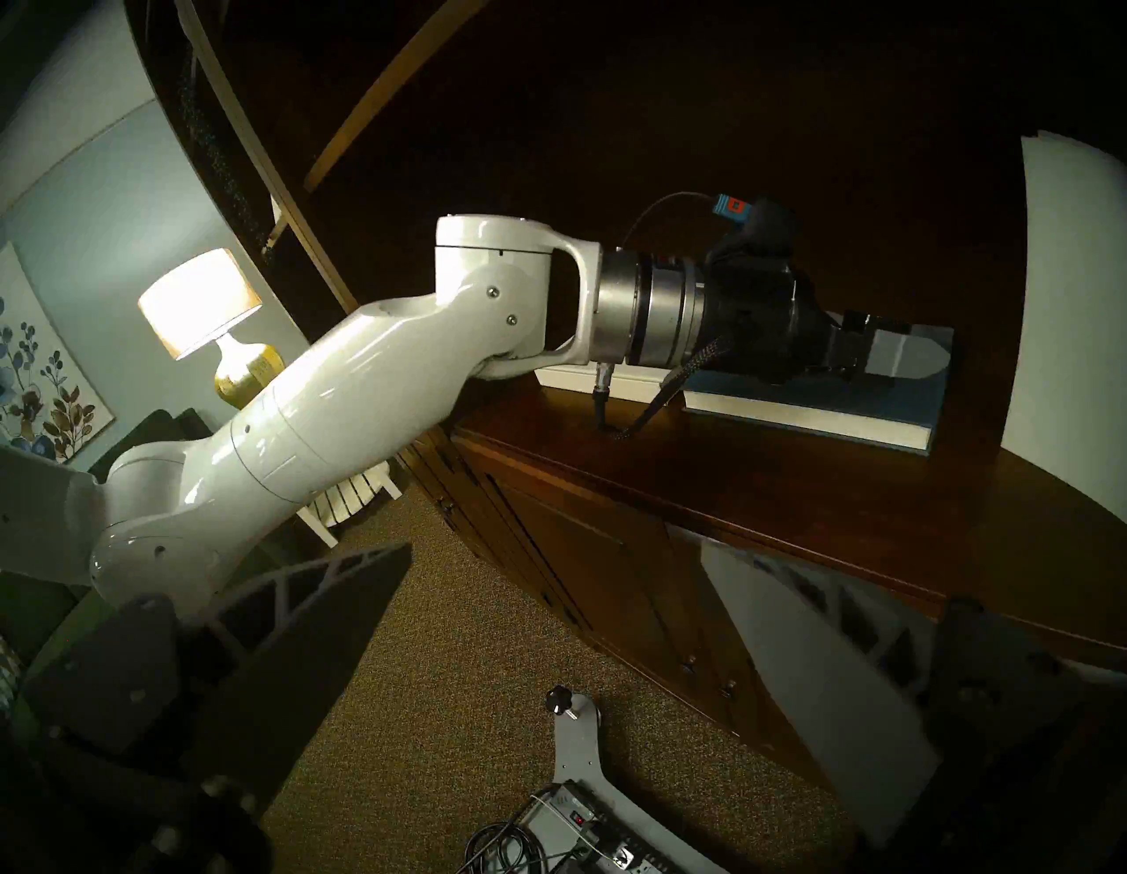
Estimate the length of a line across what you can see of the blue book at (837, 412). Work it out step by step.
Physical size ≈ 19.3 cm
Opposite edges: (723, 415), (940, 410)
Size in pixels = sqrt((940 - 723)^2 + (415 - 410)^2) = 217 px
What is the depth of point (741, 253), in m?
0.25
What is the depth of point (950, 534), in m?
0.25
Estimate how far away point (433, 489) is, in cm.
111.3
